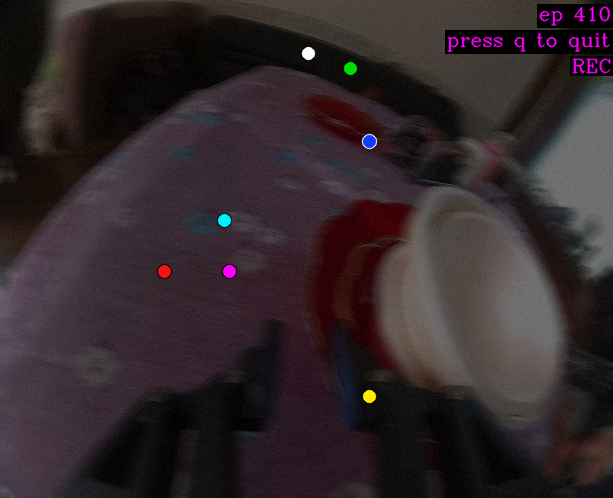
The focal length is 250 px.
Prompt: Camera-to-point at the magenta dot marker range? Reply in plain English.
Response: Approximately 15.4 cm.

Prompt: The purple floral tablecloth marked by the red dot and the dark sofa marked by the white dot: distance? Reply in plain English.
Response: 153.3 cm

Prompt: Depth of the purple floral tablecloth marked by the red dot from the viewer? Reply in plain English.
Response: Close to 13.2 cm.

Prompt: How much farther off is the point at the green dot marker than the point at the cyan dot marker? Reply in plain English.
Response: Close to 100.5 cm.

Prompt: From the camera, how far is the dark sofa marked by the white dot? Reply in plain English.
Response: Its depth is about 114.5 cm.

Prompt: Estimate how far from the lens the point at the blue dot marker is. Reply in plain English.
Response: Looks like 37.8 cm.

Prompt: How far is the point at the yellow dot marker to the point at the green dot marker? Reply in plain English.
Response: 157.7 cm

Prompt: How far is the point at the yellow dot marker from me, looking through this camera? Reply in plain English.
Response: Depth: 7.0 cm.

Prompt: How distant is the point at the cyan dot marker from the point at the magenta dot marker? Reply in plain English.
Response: About 4.3 cm, straight-line.

